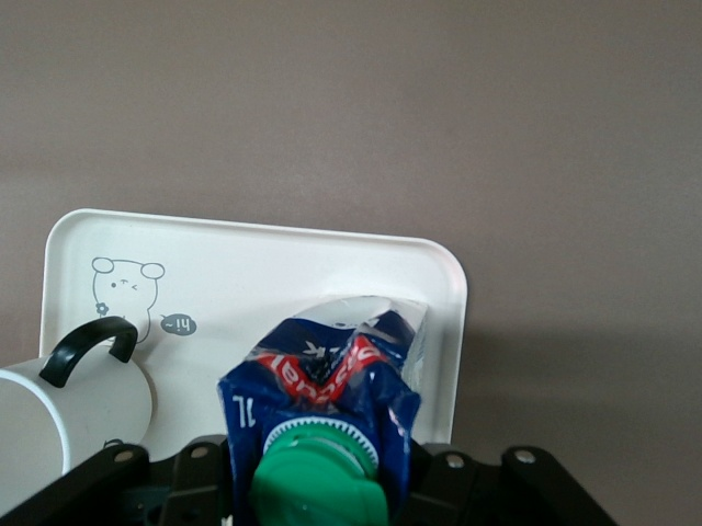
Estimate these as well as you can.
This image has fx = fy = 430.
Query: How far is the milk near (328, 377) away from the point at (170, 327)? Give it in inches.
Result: 9.3
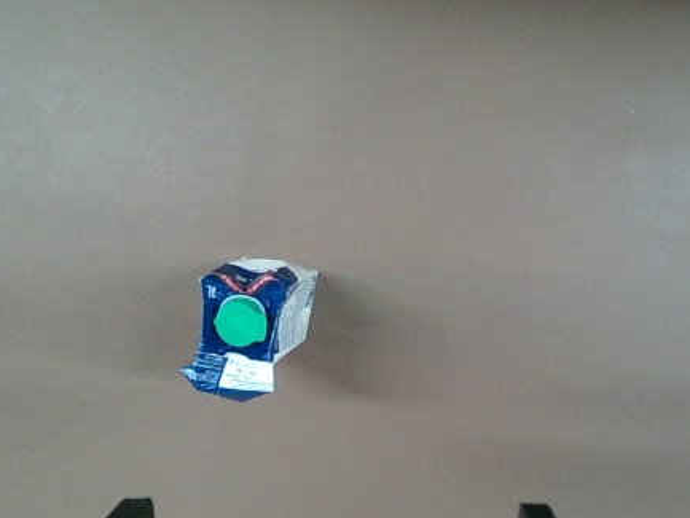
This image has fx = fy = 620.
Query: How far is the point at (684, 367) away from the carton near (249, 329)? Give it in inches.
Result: 17.2
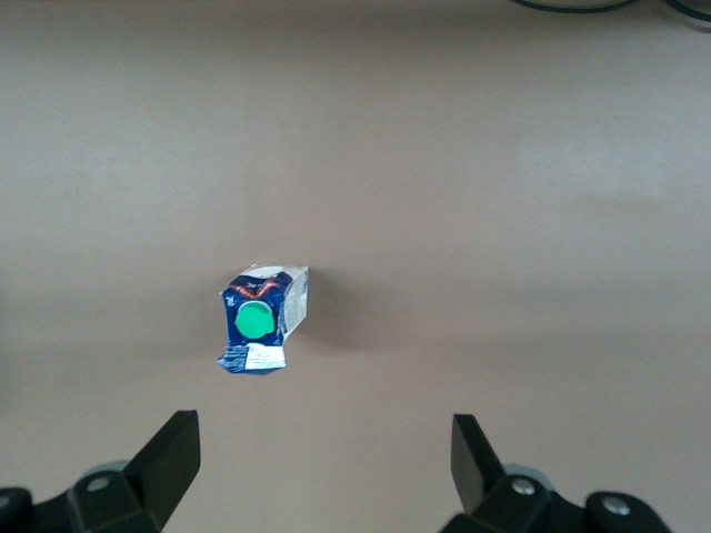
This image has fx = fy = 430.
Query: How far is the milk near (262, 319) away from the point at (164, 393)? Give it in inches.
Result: 12.3
